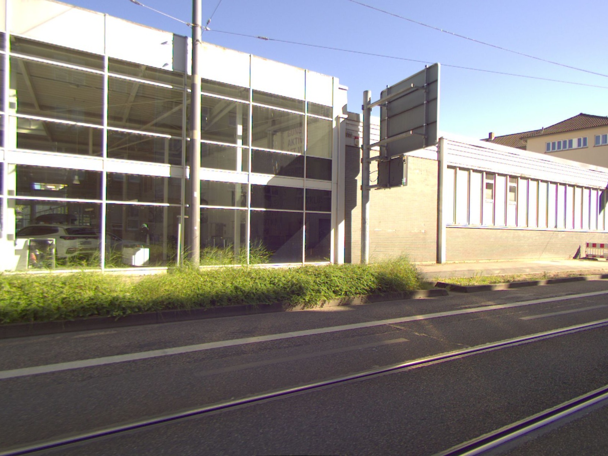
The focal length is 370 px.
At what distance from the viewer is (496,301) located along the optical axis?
821cm

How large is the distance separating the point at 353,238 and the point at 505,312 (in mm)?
8296

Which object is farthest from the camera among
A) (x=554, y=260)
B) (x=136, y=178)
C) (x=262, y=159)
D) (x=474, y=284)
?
(x=136, y=178)

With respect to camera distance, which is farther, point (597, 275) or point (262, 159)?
point (262, 159)

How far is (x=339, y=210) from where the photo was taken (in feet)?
47.6

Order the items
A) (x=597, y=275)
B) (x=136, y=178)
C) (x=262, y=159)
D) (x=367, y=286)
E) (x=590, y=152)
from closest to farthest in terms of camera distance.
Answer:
(x=367, y=286)
(x=597, y=275)
(x=262, y=159)
(x=136, y=178)
(x=590, y=152)

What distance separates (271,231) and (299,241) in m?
3.98

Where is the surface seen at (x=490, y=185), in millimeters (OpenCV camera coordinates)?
(9828, -2154, 19762)

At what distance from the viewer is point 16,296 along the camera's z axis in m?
5.58

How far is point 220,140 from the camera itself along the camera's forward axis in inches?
478

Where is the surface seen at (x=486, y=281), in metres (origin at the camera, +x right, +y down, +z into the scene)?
(5.29, 1.48, 10.88)

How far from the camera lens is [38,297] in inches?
224

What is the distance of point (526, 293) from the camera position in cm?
945

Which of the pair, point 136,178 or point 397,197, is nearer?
point 397,197

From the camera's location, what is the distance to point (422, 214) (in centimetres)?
1701

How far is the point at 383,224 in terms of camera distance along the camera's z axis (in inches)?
624

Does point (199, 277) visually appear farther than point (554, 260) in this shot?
No

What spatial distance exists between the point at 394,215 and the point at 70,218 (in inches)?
466

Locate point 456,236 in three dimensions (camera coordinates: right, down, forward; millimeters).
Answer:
(7471, 396, 18302)

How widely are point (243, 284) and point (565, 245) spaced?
2402 centimetres

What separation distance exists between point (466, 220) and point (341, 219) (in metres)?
7.66

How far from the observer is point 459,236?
1841 cm

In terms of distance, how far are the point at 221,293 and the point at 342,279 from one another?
2.80 m
